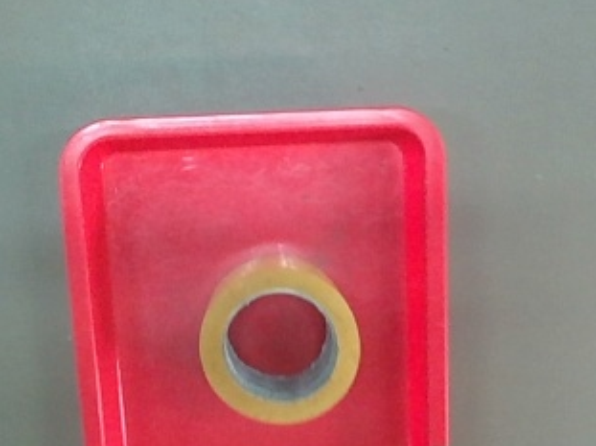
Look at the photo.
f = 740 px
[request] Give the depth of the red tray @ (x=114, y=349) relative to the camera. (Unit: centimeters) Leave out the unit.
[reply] 54.4
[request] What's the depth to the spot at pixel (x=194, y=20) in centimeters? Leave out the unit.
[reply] 52.1
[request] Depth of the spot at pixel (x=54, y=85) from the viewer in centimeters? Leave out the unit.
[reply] 52.1
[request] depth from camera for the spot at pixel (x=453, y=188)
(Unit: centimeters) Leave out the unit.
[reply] 55.1
